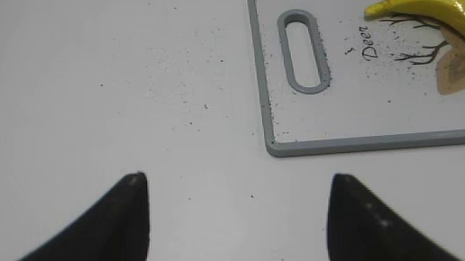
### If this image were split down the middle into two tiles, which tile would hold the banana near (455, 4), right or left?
right

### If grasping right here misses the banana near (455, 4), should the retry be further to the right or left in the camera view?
right

